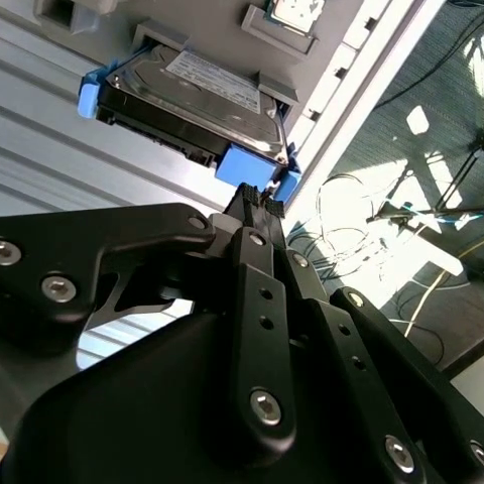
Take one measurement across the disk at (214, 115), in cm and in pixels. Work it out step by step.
Physical size ≈ 9.6 cm
Edges: (115, 70), (285, 148)
Apparent size = sqrt((285 - 115)^2 + (148 - 70)^2) = 187 px
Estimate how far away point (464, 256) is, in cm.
136.0
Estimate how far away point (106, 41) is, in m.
0.314
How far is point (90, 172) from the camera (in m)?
0.382
